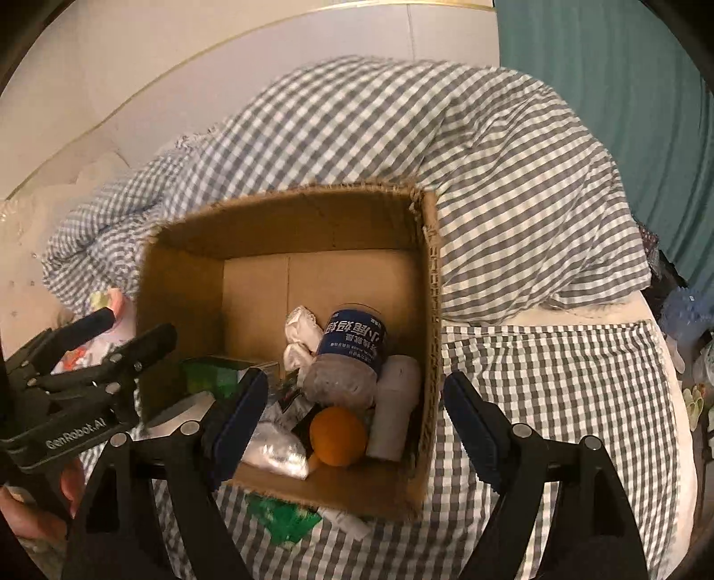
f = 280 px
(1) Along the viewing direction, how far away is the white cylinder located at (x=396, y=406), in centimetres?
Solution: 22.2 centimetres
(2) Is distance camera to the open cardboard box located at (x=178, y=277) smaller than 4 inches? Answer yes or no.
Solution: no
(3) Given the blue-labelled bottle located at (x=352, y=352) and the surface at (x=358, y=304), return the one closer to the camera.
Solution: the blue-labelled bottle located at (x=352, y=352)
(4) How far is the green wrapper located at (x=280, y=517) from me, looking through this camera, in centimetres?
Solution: 20.9 centimetres
